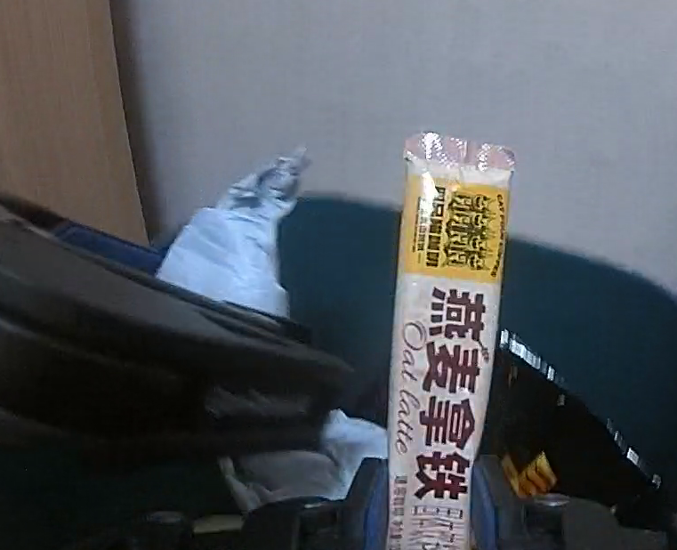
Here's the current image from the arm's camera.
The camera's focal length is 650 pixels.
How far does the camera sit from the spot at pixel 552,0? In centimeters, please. Approximately 44.6 cm.
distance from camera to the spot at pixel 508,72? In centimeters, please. Somewhere near 49.1 cm.
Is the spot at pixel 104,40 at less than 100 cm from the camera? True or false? true
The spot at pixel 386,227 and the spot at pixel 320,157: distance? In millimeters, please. They're about 369 mm apart.
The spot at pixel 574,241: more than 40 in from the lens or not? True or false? false
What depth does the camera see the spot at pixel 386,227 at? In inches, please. 10.1 in, roughly.
